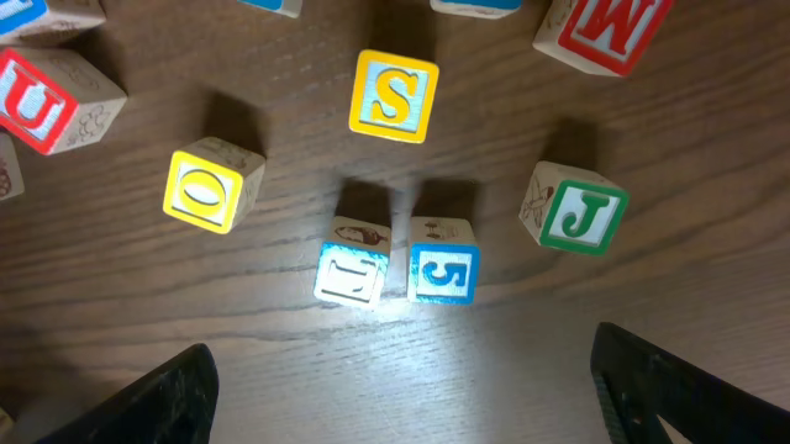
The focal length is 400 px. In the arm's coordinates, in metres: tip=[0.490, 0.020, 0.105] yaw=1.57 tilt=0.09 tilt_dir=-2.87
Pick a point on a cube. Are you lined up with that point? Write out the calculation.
Cube: pixel (396, 82)
Spot straight below the gripper: (397, 216)
Error right in the picture ≈ 0.000 m
Error up in the picture ≈ 0.063 m
Picture right, in the arm's axes = (cos(yaw), sin(yaw)) = (cos(1.57), sin(1.57)) = (0.001, 1.000)
Picture up, in the arm's axes = (-sin(yaw), cos(yaw)) = (-1.000, 0.001)
Move = error right × picture right + error up × picture up = 0.000 × (0.001, 1.000) + 0.063 × (-1.000, 0.001) = (-0.063, 0.000) m
Goal = tip + move = (0.490, 0.020) + (-0.063, 0.000) = (0.427, 0.020) m
Distance to move = √((-0.063)² + 0.000²) = 0.063 m
Lined up (within 0.02 m)? 0.063 ≥ 0.02, so no
